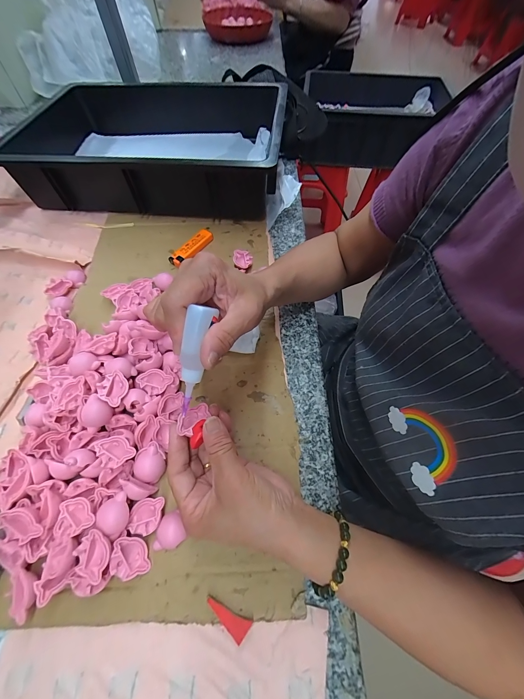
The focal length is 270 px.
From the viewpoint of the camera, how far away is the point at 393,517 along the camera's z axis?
0.332 m

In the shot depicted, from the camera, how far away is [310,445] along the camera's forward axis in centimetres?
29.7

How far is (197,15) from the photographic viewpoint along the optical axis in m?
1.464

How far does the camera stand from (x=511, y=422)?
0.175 m

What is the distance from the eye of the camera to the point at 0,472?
0.265 meters

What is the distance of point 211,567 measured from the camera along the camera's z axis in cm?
24.2

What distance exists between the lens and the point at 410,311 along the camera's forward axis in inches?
9.24

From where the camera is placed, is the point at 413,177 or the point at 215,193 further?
the point at 215,193

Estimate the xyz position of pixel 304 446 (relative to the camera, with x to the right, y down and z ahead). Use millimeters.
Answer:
(46, 105, 296)

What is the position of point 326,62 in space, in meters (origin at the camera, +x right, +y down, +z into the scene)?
(0.314, -1.397, 1.327)

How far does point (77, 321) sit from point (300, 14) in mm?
1769

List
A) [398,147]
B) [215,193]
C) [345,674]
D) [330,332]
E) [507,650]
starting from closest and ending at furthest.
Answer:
[507,650] < [345,674] < [215,193] < [330,332] < [398,147]

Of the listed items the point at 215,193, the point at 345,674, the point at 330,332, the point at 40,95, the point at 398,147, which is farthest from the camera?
the point at 398,147

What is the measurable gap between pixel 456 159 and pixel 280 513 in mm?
298

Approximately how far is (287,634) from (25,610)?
0.683 feet

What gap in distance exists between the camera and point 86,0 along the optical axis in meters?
0.793

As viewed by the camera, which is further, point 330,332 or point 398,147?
point 398,147

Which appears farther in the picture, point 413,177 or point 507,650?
point 413,177

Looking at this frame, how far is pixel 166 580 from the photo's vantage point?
0.235 m

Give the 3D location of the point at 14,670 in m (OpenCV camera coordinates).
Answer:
(-0.195, 0.252, 0.214)

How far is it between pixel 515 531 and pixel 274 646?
0.655ft

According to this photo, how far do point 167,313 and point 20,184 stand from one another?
479mm

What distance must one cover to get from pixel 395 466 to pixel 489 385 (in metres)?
0.095
